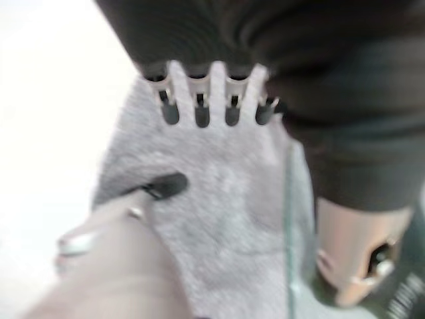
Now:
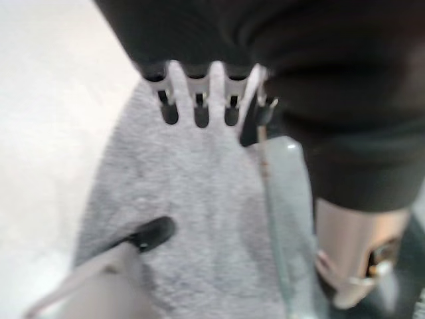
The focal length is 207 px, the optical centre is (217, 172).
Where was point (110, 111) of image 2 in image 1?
hidden
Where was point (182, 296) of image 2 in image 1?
[187, 243]
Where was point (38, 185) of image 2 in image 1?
[62, 124]
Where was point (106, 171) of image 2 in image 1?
[127, 120]
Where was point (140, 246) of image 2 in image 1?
[154, 195]
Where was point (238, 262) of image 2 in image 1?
[239, 223]
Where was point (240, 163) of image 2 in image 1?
[257, 133]
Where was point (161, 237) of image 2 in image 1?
[173, 190]
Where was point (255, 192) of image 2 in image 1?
[265, 163]
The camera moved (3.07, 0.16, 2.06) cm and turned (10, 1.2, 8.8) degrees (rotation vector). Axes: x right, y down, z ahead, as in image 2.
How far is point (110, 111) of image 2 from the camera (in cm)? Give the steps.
In image 1: hidden, so can't triangulate
Estimated depth: about 66.3 cm
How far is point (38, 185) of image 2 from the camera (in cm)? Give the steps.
In image 1: (62, 124)
Lens distortion: small
Corrected for the turn = (62, 124) rotated by (-10, -1.2, -8.8) degrees = (55, 185)
Disparity in x = 55 - 38 = 17 px
Pixels from centre = 55 - 217 = -162 px
Depth = (focal length * move right - pixels from centre * move ahead) / disparity = (207 * 3.07 - (-162) * 2.06) / 17 = (635.49 - (-333.72)) / 17 = 969.21 / 17 = 57.0 cm
